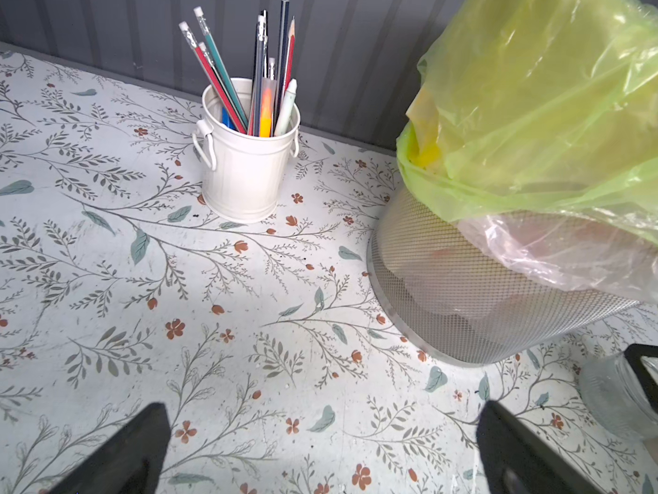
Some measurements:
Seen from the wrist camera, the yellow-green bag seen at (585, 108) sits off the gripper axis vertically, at seven centimetres up.
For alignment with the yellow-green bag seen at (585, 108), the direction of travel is right.
